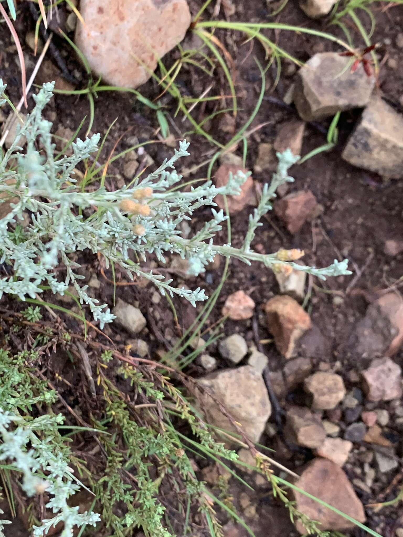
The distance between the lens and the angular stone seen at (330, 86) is 0.31m.
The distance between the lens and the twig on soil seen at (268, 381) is 0.30m.
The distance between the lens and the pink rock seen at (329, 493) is 0.29m.
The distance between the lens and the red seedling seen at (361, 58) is 0.30m.
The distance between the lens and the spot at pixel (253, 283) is 0.31m.
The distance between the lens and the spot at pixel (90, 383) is 0.26m.
